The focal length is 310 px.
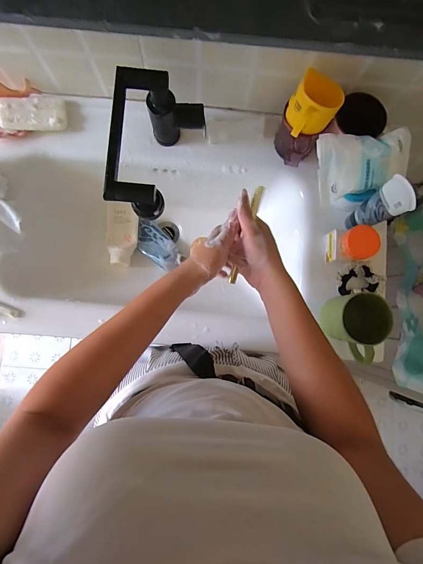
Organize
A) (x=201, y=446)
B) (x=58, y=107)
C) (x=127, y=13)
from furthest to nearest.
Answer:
(x=58, y=107) → (x=127, y=13) → (x=201, y=446)

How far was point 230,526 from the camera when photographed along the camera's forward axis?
0.567 feet

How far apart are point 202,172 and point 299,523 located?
60.1cm

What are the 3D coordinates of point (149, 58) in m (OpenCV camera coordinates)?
(-0.102, -0.368, 0.503)

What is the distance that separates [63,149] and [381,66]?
59.6 cm

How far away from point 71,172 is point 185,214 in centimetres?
25.2

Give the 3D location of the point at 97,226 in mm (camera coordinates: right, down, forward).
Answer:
(-258, -126, 692)

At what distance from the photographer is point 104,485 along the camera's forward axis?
18.4cm

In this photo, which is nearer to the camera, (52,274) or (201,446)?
(201,446)

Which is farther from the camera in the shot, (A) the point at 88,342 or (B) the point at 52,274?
(B) the point at 52,274

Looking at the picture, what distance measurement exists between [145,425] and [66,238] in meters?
0.548

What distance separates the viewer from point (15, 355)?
141.5cm

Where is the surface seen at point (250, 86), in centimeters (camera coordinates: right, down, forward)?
(7.0, -35.2, 55.3)

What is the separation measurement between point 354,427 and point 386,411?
1.348 meters

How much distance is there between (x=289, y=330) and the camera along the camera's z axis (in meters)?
0.402

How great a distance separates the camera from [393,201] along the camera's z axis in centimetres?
47.5

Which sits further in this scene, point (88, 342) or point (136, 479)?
point (88, 342)

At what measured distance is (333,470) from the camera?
0.743 ft

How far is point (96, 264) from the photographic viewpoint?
69.3cm

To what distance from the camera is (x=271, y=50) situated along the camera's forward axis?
1.575 feet

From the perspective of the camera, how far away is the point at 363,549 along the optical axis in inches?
6.82

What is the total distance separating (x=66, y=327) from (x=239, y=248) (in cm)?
40.3

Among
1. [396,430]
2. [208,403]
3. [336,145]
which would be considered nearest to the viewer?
[208,403]
